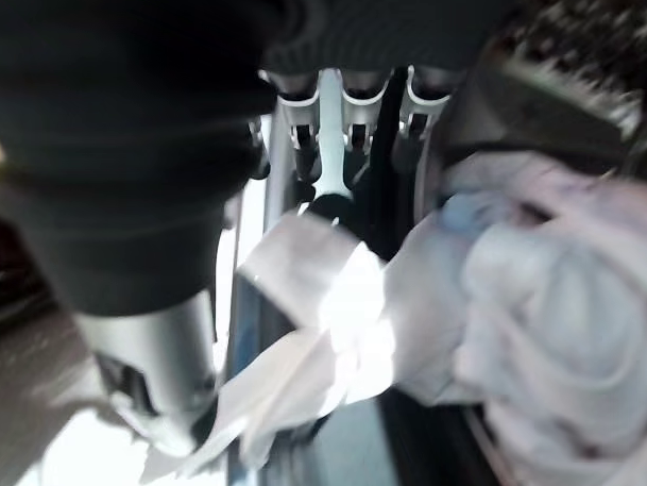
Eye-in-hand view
Input: What's the distance to the point at <201, 206> from the camera position?
Output: around 2.6in
Input: What's the distance to the point at <136, 169> from the camera position?
Output: around 2.2in
Input: What's the distance to the point at <151, 285> from the camera position?
Output: around 2.8in
Input: What's the distance to the point at <87, 301> from the camera position?
Output: around 2.8in
